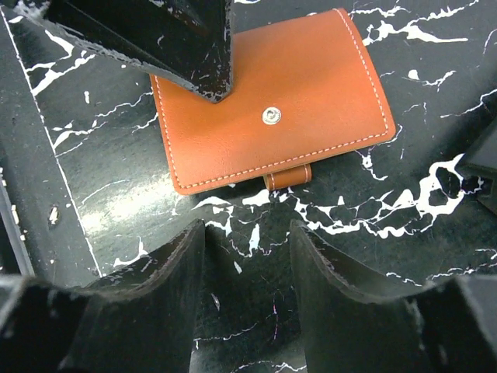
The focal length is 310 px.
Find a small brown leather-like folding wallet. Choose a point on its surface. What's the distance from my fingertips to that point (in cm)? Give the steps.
Where the fingertips would meet: pixel (247, 229), depth ≈ 14.9 cm
Small brown leather-like folding wallet: pixel (306, 102), depth ≈ 14.2 cm
Ahead = object depth - fingertip depth = 14.2 - 14.9 = -0.7 cm
Right of the fingertips ≈ 2.7 cm
Down from the fingertips ≈ -6.0 cm
Distance = √(ahead² + right² + down²) = √((-0.7)² + 2.7² + (-6.0)²) = 6.6 cm
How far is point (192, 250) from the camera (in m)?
0.12
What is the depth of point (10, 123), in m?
0.18
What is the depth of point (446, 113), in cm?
16.4
